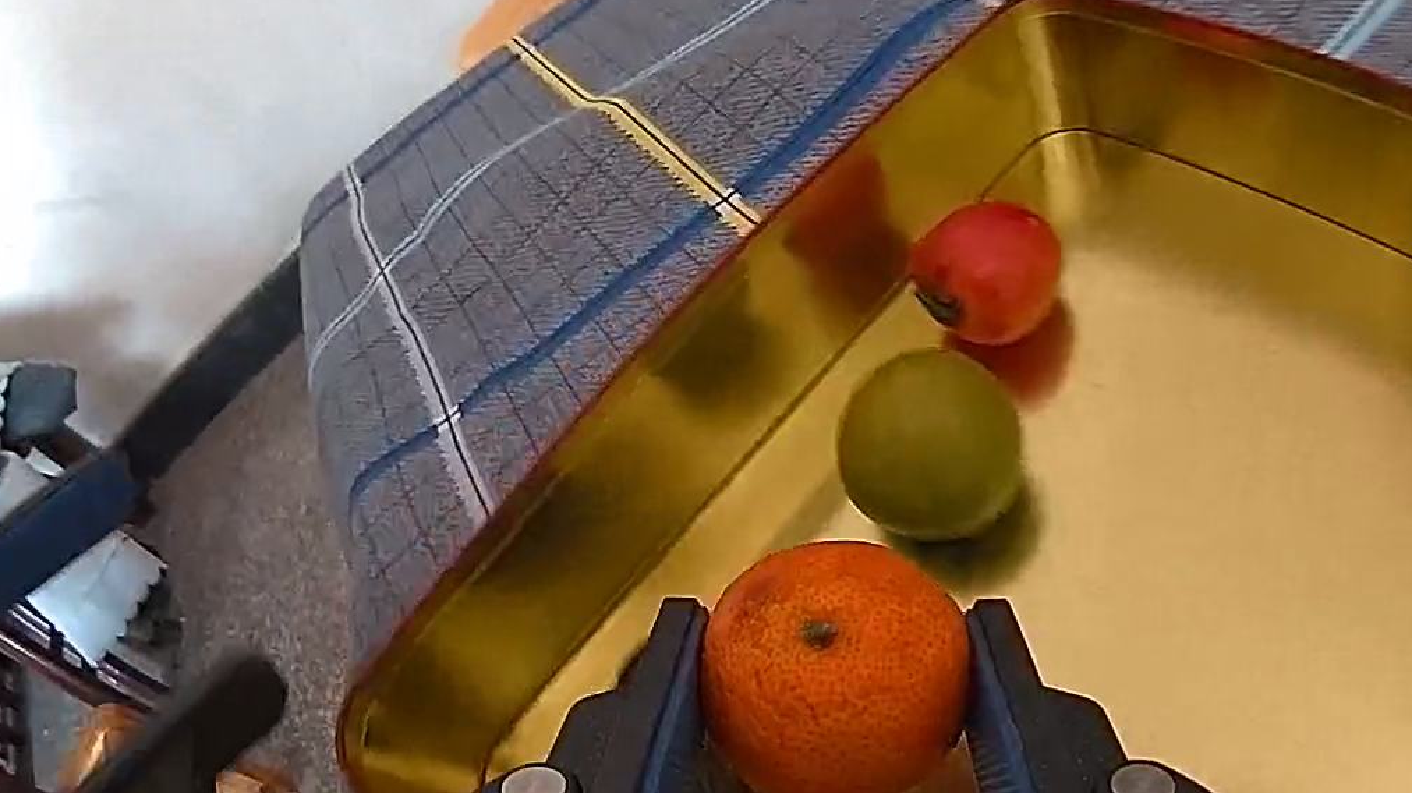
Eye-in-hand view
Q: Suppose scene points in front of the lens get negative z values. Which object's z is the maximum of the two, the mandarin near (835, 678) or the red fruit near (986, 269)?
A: the mandarin
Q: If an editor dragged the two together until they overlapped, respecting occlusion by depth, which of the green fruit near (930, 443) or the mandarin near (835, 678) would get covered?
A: the green fruit
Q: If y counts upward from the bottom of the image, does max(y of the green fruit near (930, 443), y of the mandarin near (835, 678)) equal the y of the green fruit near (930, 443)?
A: yes
